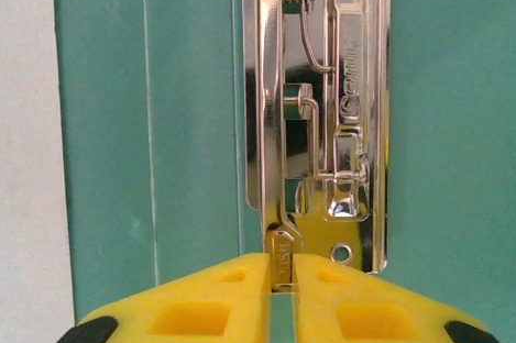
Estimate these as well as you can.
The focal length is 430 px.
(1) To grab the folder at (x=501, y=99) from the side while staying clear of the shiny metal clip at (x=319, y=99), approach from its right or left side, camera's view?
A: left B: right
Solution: B
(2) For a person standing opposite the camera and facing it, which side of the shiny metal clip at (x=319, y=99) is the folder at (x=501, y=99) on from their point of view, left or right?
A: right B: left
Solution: B
